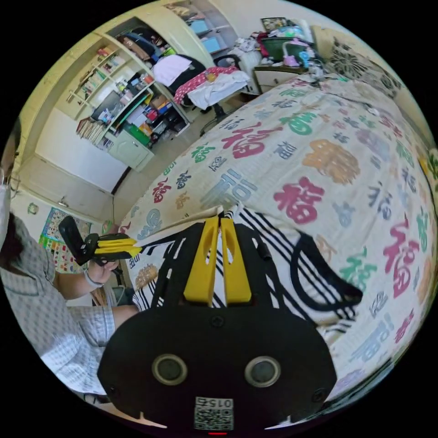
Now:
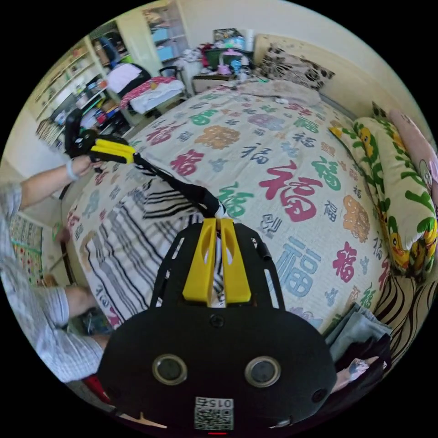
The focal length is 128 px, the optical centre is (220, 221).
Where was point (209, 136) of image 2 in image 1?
[322, 158]
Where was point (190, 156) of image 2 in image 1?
[304, 189]
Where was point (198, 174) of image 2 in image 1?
[321, 224]
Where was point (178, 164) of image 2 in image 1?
[287, 201]
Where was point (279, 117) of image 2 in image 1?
[382, 138]
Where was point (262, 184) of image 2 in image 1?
[385, 253]
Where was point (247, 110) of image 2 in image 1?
[348, 120]
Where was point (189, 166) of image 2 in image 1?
[305, 207]
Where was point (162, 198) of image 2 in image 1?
hidden
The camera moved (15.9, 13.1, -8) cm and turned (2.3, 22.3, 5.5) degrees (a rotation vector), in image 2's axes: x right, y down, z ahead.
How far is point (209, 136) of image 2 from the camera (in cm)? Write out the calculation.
In image 1: (322, 158)
Lens distortion: too large to triangulate
Depth ≈ 38.1 cm
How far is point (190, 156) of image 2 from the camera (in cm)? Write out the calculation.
In image 1: (304, 189)
Lens distortion: too large to triangulate
Depth ≈ 35.9 cm
